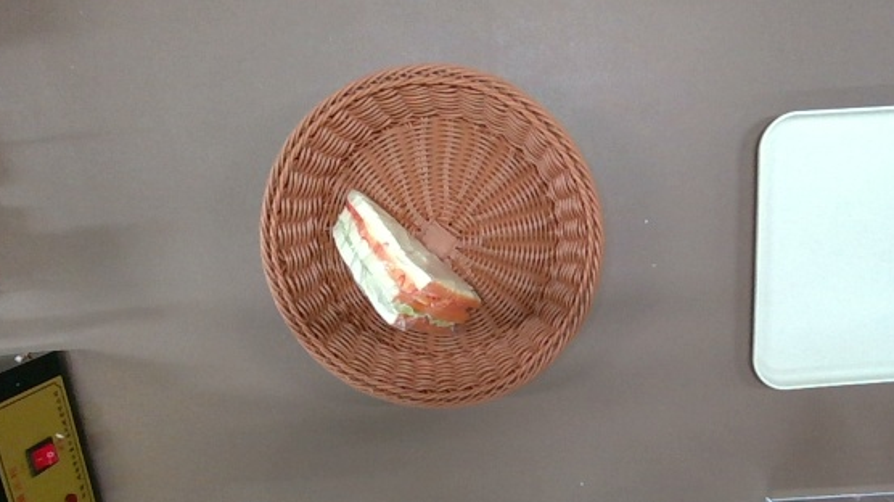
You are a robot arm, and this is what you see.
To pick up the round reddish-brown wicker basket at pixel (468, 163), how wide is it across, in m?
0.291 m.

